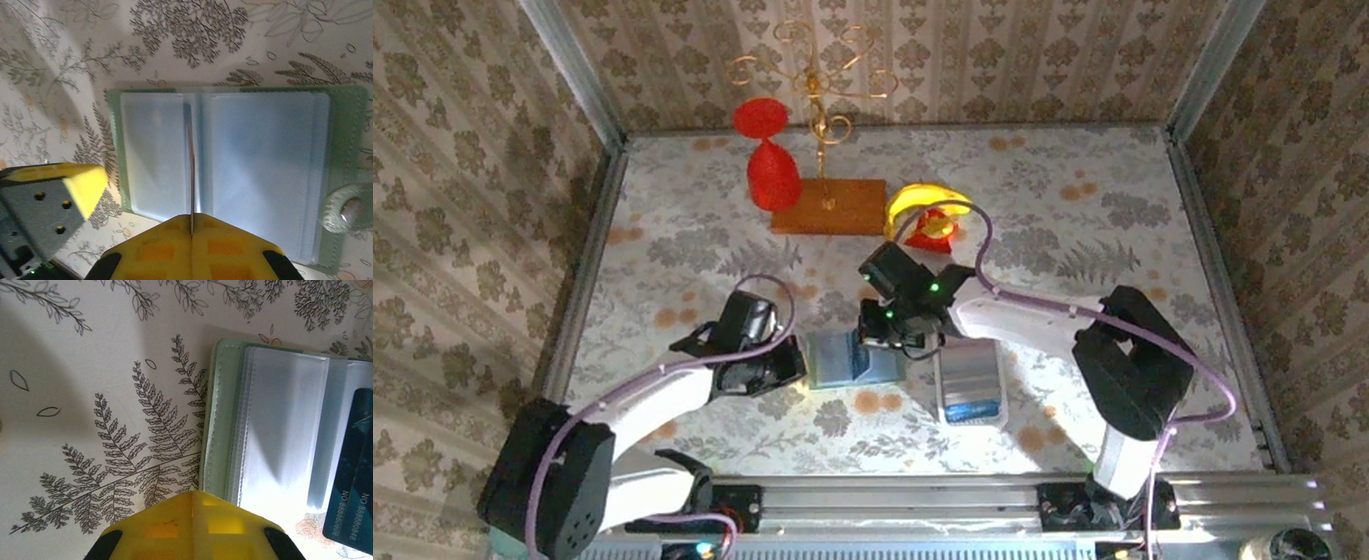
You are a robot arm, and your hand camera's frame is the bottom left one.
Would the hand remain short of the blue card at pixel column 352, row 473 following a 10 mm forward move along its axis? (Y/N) Y.
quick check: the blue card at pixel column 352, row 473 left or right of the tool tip Easy: right.
